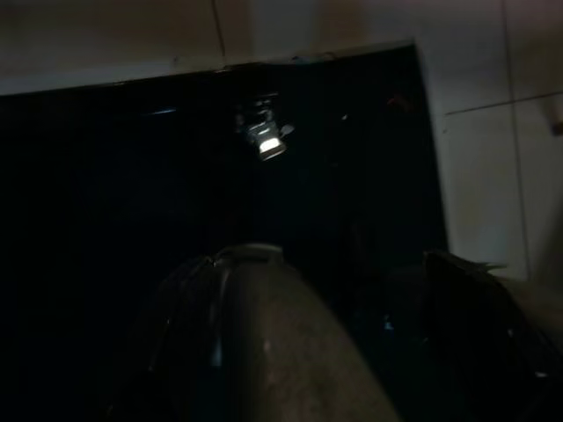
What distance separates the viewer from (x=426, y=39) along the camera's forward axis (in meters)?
0.655

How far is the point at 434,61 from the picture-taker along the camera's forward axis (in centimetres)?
66.4

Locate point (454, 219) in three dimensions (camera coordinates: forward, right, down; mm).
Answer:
(711, 340, 17)

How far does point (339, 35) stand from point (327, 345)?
617 mm

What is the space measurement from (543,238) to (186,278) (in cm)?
91.9

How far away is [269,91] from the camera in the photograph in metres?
0.599

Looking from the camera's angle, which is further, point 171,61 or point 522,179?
point 522,179

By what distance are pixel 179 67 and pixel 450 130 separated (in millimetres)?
509

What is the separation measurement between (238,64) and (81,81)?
0.238m

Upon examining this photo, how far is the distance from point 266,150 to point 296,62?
0.167m

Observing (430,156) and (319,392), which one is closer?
(319,392)

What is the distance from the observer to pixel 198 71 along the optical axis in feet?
1.879

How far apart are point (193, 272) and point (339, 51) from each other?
0.610 m

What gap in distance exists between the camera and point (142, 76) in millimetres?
548

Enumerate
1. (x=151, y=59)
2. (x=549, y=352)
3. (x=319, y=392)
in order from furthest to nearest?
(x=151, y=59) → (x=319, y=392) → (x=549, y=352)

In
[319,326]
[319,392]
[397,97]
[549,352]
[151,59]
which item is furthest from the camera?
[397,97]

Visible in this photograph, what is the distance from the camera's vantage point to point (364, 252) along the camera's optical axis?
663 millimetres

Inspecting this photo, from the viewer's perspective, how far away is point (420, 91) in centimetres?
67.7

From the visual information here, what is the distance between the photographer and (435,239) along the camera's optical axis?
71.3cm

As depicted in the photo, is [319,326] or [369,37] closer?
[319,326]

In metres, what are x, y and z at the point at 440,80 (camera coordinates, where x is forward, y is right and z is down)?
(0.671, 0.295, -0.246)

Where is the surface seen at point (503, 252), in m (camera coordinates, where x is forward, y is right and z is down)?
(0.759, 0.469, 0.089)

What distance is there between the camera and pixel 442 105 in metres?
0.678
